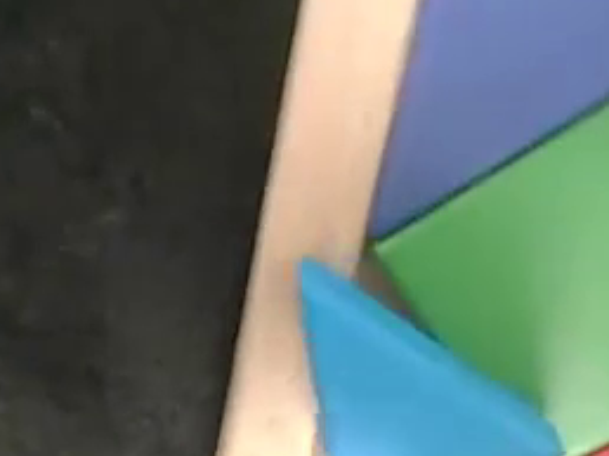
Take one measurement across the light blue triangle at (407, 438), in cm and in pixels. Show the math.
True span ≈ 2.4 cm
Opposite edges: (330, 455), (538, 411)
Apparent span = √((538 − 330)² + (455 − 411)²) = 213 px
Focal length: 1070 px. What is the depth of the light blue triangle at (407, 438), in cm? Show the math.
Depth = focal length × true span ÷ apparent span = 1070 × 2.4 ÷ 213 = 12.1 cm
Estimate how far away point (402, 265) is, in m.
0.12
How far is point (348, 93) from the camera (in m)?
0.11
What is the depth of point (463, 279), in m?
0.12
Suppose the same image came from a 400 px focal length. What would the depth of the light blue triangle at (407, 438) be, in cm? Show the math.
Depth = focal length × true span ÷ apparent span = 400 × 2.4 ÷ 213 = 4.5 cm
